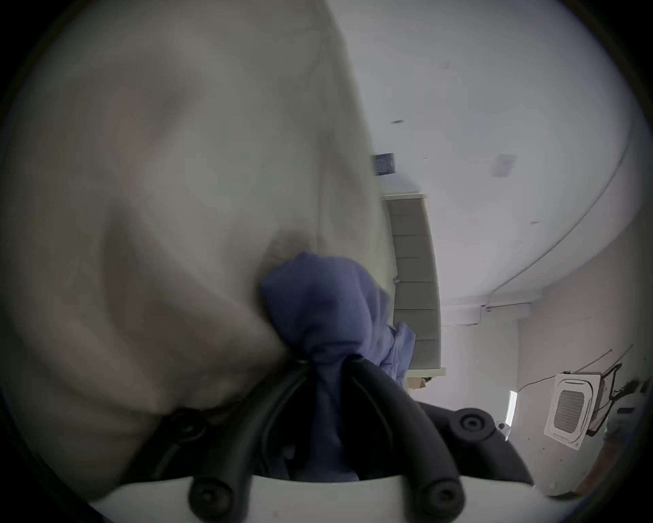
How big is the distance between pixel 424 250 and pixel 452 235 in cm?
59.1

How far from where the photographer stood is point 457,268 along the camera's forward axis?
1722mm

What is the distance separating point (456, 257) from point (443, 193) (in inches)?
30.60

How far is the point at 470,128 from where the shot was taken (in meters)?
0.72

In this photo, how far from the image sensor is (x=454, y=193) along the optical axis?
1130 mm

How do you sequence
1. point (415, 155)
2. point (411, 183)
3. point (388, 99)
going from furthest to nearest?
point (411, 183) → point (415, 155) → point (388, 99)

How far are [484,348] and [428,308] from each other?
280.2 cm

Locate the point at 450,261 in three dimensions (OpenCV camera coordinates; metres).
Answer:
(1.230, -0.006, 1.675)

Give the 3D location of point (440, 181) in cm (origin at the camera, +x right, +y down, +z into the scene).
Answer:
(77.2, -54.4, 109.5)

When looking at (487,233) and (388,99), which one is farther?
(487,233)

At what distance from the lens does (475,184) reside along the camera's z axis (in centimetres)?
101.8

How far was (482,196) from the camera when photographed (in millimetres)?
1077

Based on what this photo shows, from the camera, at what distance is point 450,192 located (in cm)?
113.6

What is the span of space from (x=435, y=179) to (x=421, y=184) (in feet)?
0.35

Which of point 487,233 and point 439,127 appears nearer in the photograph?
point 439,127

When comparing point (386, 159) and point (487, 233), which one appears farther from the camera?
point (487, 233)

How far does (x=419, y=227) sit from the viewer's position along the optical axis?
3.894ft

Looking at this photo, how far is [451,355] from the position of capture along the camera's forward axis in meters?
2.43

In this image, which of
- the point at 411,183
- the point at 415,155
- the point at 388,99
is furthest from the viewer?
the point at 411,183

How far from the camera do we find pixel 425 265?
1.05 m

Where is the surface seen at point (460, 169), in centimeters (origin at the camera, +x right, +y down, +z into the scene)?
(86.7, -60.6, 96.7)

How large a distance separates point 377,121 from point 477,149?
655 millimetres

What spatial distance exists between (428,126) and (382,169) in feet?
1.34
